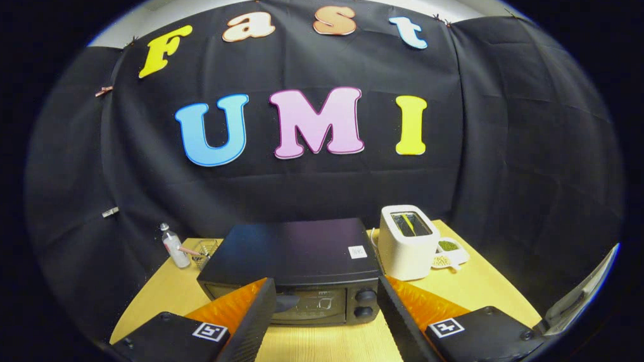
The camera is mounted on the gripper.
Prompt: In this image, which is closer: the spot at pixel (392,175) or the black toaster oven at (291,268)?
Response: The closer one is the black toaster oven at (291,268).

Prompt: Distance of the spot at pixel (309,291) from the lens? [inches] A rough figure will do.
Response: Looks like 11 inches.

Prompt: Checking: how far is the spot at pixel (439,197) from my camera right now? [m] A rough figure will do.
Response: That's 1.00 metres.

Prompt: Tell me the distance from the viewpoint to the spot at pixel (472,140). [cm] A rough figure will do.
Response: It's 87 centimetres away.

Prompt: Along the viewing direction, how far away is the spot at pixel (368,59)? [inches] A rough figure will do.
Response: Somewhere near 31 inches.

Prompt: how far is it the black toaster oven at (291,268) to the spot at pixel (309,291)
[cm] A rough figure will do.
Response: I'd say 6 centimetres.

